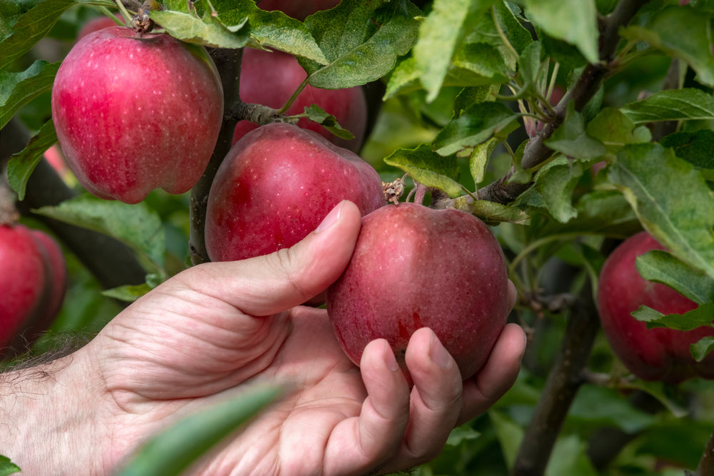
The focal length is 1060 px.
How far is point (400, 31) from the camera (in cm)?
42.7
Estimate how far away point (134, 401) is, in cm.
47.5
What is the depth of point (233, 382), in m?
0.49
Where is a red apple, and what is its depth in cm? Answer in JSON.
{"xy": [423, 284], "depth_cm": 39.7}
